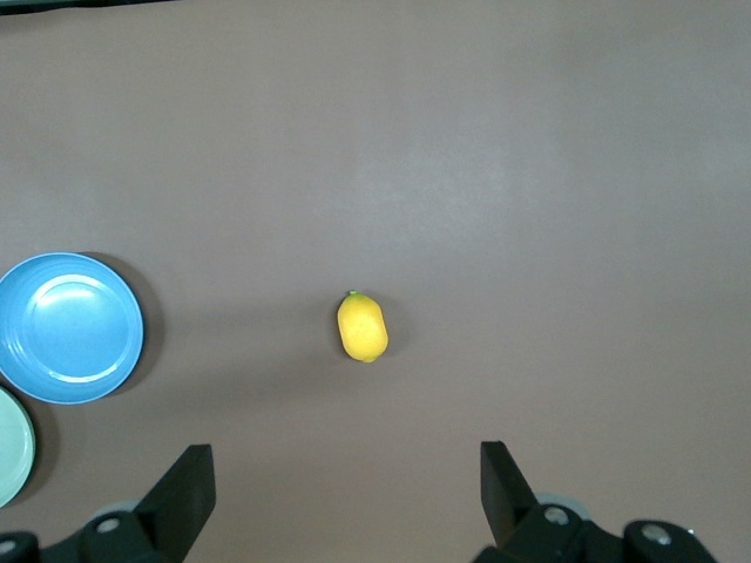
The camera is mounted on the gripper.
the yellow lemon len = 0.09 m.
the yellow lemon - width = 0.06 m.
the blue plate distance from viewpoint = 0.59 m.
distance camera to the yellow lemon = 0.55 m.
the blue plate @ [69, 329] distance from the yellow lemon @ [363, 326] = 0.39 m.
